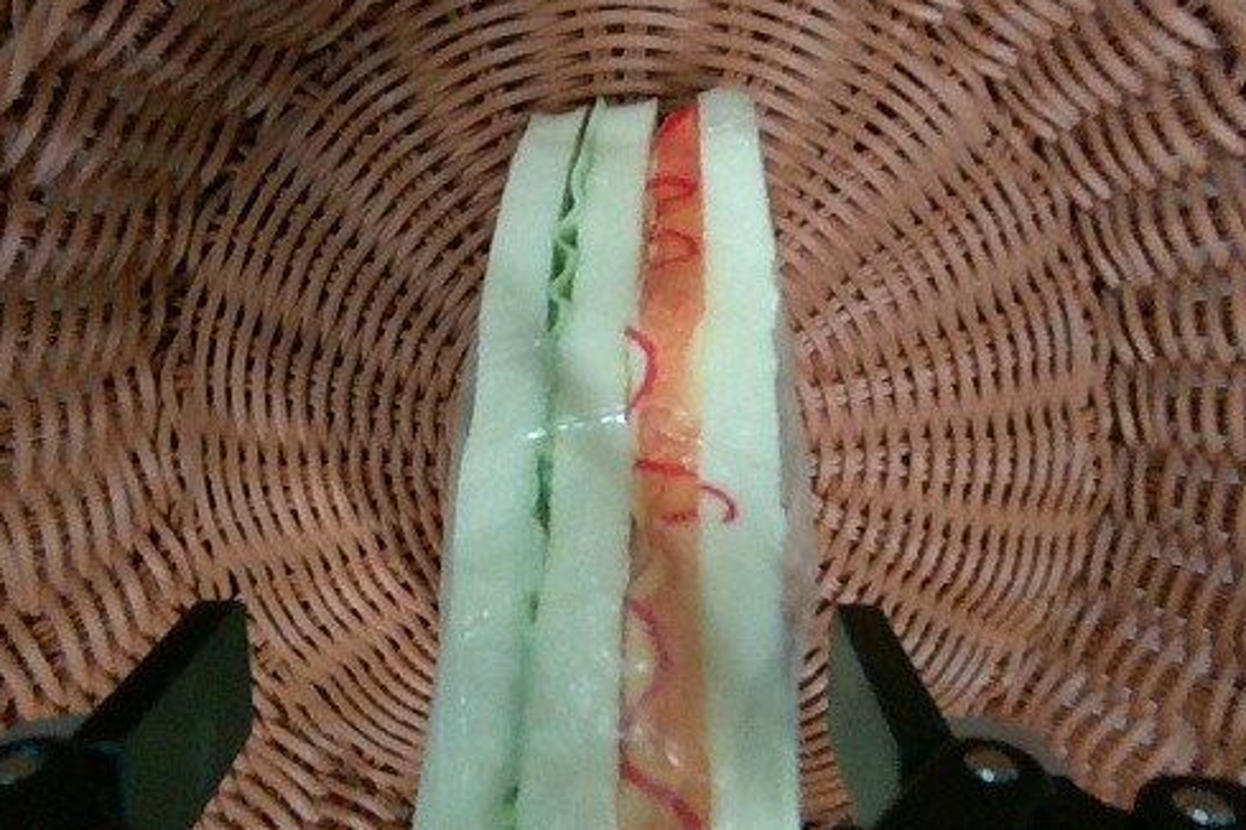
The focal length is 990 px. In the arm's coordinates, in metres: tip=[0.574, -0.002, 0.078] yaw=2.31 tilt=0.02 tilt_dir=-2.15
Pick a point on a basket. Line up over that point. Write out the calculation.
Basket: at (1104, 294)
Where the gripper would land: (547, 617)
Gap right in the image ≈ 0.120 m
Gap up in the image ≈ 0.043 m
Image right, in the arm's axes = (cos(yaw), sin(yaw)) = (cos(2.31), sin(2.31)) = (-0.674, 0.739)
Image up, in the arm's axes = (-sin(yaw), cos(yaw)) = (-0.739, -0.674)
Move = gap right × image right + gap up × image up = 0.120 × (-0.674, 0.739) + 0.043 × (-0.739, -0.674) = (-0.113, 0.060) m
Goal = tip + move = (0.574, -0.002) + (-0.113, 0.060) = (0.461, 0.058) m
Length of the move = √((-0.113)² + 0.060²) = 0.128 m
Lined up already (within 0.02 m)? 0.128 ≥ 0.02, so no
